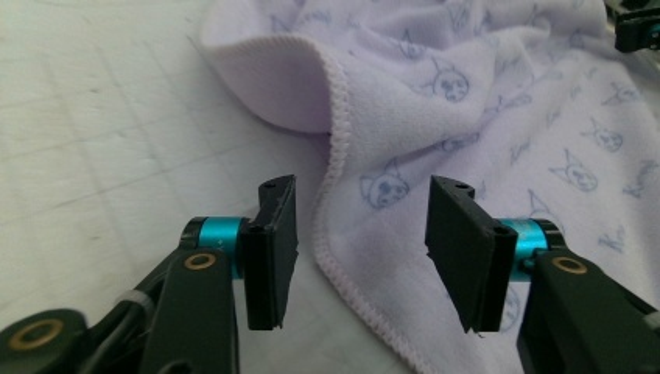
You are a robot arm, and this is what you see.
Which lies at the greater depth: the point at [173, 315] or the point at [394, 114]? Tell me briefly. Farther: the point at [394, 114]
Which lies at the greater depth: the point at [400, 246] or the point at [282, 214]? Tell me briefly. Farther: the point at [400, 246]
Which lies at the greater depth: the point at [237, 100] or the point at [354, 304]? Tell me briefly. Farther: the point at [237, 100]
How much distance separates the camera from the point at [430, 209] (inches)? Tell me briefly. Looks like 4 in.
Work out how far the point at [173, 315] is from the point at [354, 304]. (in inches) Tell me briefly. Straight line: 3 in.
